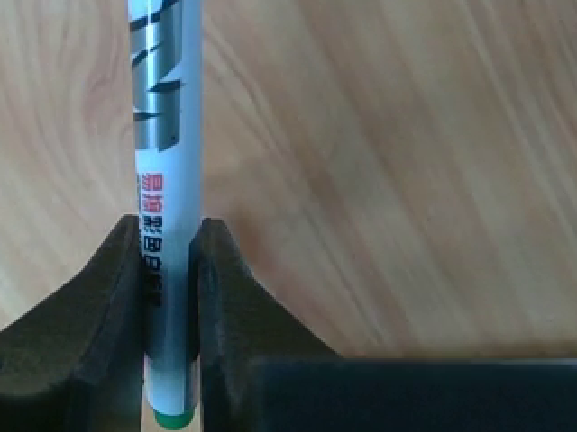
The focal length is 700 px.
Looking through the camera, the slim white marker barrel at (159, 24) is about 9.5 centimeters away.
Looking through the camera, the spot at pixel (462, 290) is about 17.0 centimeters away.
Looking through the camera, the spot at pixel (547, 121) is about 15.0 centimeters away.
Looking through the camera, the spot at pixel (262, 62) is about 14.9 centimeters away.
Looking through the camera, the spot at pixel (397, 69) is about 14.7 centimeters away.
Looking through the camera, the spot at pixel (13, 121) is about 16.1 centimeters away.
